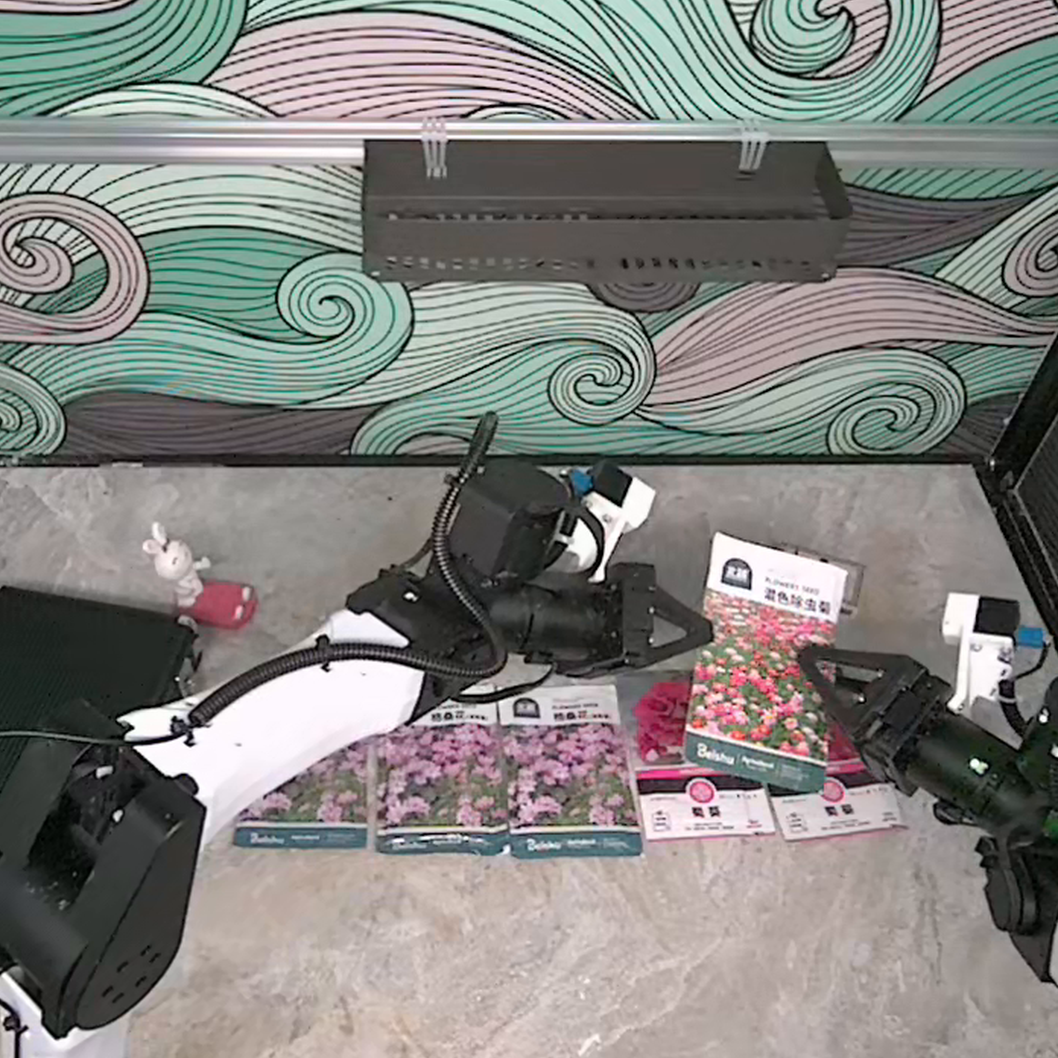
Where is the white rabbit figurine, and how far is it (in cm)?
(175, 558), 104.7 cm
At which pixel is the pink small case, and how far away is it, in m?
(219, 602), 1.102 m
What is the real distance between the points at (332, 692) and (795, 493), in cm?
78.2
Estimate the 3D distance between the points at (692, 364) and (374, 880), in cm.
63.6
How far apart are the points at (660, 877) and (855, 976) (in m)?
0.164
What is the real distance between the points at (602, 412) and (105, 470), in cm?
56.2
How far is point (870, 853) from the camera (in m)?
0.936
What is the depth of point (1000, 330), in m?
1.152
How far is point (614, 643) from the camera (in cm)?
72.9
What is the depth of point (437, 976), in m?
0.872
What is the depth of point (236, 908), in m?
0.908
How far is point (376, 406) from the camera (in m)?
1.222
